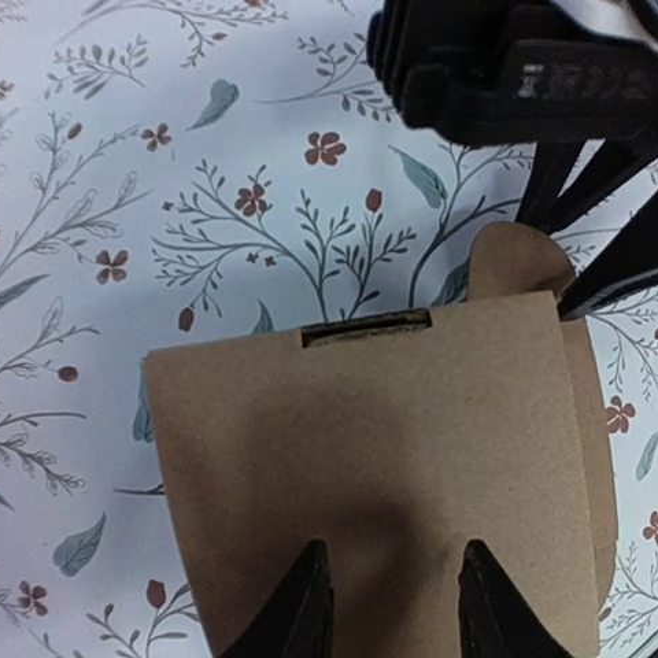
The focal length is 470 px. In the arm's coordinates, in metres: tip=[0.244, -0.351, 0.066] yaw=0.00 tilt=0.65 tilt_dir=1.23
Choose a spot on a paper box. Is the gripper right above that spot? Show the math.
Paper box: at (400, 437)
Going straight down, the gripper lands at: (389, 555)
Error right in the image ≈ 0.003 m
Error up in the image ≈ 0.028 m
Image right, in the arm's axes = (cos(yaw), sin(yaw)) = (cos(0.00), sin(0.00)) = (1.000, 0.000)
Image up, in the arm's axes = (-sin(yaw), cos(yaw)) = (0.000, 1.000)
Move = error right * image right + error up * image up = 0.003 * (1.000, 0.000) + 0.028 * (0.000, 1.000) = (0.003, 0.028) m
Target = tip + move = (0.244, -0.351) + (0.003, 0.028) = (0.247, -0.323) m
Distance to move = sqrt(0.003^2 + 0.028^2) = 0.028 m
Lined up (within 0.02 m)? 0.028 >= 0.02, so no
